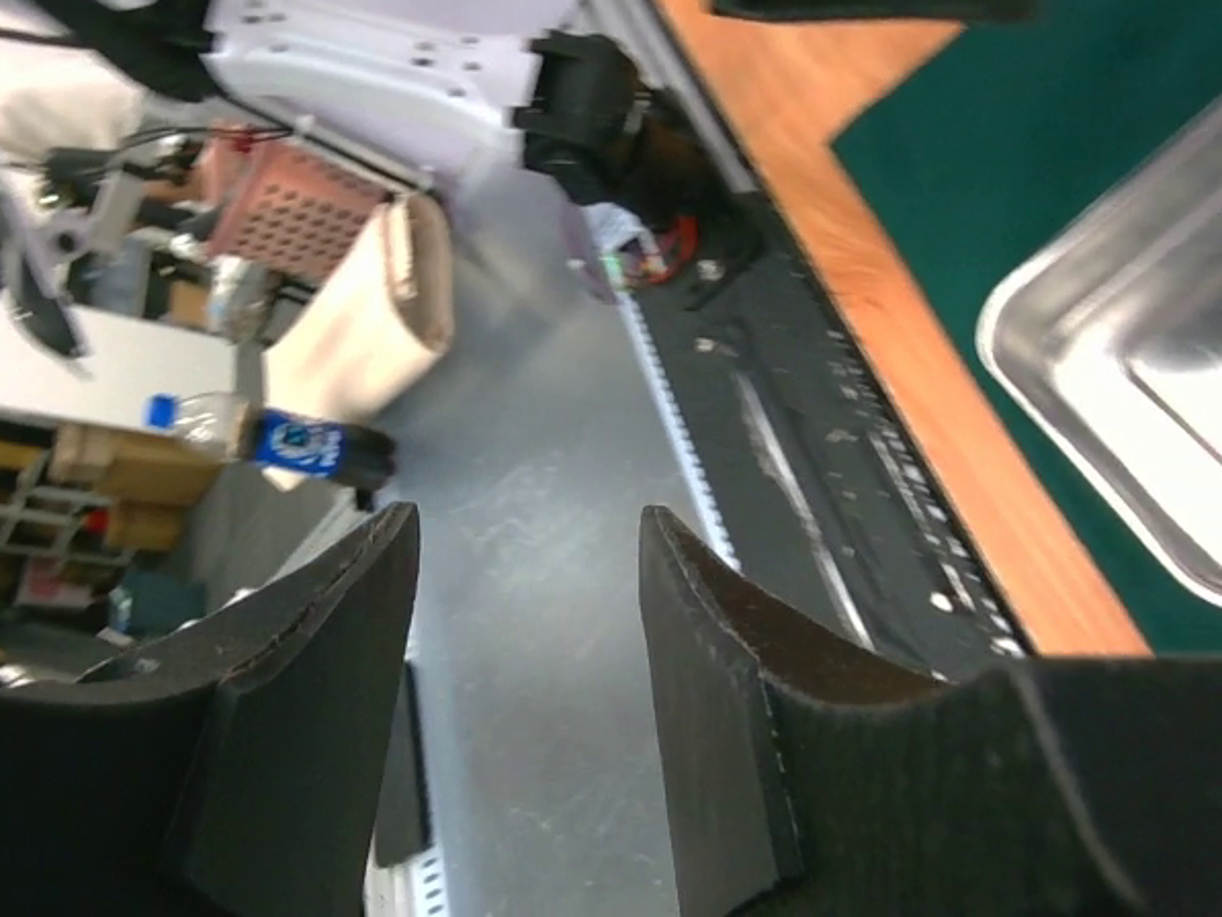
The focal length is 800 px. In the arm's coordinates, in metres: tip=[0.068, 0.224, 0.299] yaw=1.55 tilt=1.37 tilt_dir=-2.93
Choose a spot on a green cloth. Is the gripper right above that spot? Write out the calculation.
Green cloth: pixel (991, 148)
Going straight down, the gripper lands at: (1080, 648)
Gap right in the picture ≈ 0.016 m (measured parallel to the ground, though from here the point appears left of the landing spot)
Gap up in the picture ≈ 0.244 m
Picture right, in the arm's axes = (cos(yaw), sin(yaw)) = (cos(1.55), sin(1.55)) = (0.021, 1.000)
Picture up, in the arm's axes = (-sin(yaw), cos(yaw)) = (-1.000, 0.021)
Move = gap right × picture right + gap up × picture up = 0.016 × (0.021, 1.000) + 0.244 × (-1.000, 0.021) = (-0.244, 0.021) m
Target = tip + move = (0.068, 0.224) + (-0.244, 0.021) = (-0.176, 0.245) m
Length of the move = √((-0.244)² + 0.021²) = 0.245 m
Lined up (within 0.02 m)? 0.245 ≥ 0.02, so no
